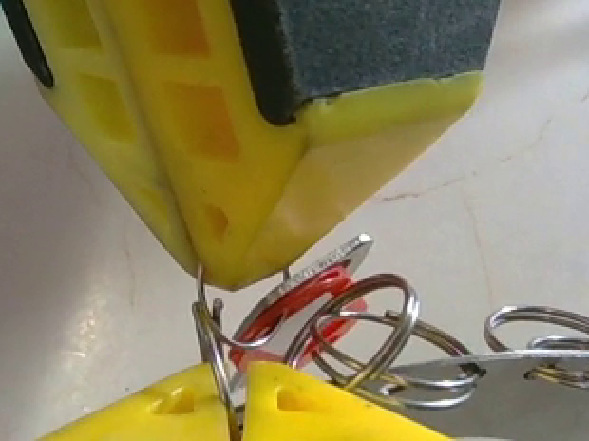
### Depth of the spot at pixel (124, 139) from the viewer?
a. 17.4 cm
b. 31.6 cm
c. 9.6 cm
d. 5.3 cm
c

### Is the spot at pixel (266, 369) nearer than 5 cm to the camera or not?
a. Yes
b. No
b

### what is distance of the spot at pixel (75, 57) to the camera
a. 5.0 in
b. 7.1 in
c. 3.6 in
c

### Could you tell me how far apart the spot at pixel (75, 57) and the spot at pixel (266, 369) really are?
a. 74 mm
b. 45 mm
b

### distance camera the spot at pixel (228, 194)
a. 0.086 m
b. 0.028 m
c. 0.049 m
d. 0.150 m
a

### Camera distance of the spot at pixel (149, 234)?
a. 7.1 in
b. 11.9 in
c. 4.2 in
b

